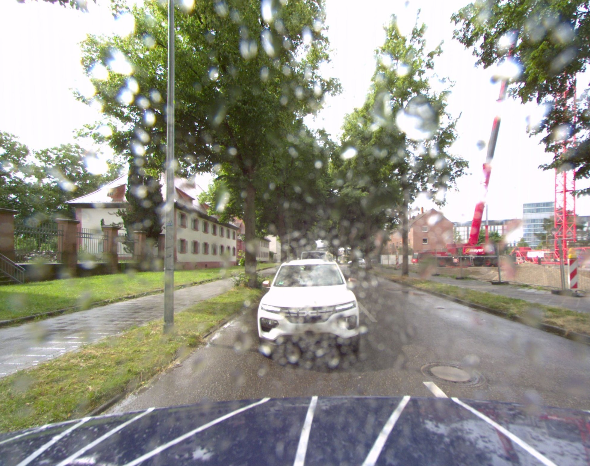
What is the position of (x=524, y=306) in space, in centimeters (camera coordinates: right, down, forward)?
(673, 213, 731)

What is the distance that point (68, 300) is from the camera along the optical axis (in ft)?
30.1

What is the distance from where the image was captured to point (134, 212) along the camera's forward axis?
26300mm

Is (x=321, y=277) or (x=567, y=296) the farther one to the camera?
(x=567, y=296)

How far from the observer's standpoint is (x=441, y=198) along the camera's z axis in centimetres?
1780

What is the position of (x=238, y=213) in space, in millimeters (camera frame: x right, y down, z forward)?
(-5108, -1722, 26068)

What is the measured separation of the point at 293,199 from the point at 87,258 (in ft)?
55.2

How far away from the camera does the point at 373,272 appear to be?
25.7m

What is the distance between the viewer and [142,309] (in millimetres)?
8327

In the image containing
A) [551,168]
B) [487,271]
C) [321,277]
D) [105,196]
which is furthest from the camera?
[487,271]

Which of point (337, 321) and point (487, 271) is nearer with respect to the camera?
point (337, 321)

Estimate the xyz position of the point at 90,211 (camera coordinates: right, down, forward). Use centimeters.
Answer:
(-2159, -206, 3118)

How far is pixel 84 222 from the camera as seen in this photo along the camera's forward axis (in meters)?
31.1

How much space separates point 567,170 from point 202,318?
30.4 ft

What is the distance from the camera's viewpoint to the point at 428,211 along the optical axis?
206 ft

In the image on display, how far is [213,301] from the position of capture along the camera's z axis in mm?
9598

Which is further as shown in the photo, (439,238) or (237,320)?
(439,238)

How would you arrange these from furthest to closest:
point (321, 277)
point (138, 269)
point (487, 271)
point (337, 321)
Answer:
point (487, 271)
point (138, 269)
point (321, 277)
point (337, 321)

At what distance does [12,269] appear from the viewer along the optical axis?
47.4 ft

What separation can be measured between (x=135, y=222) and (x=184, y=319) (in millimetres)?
22686

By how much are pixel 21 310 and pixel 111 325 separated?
2992 mm

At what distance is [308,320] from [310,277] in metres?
1.34

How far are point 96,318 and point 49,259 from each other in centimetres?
1704
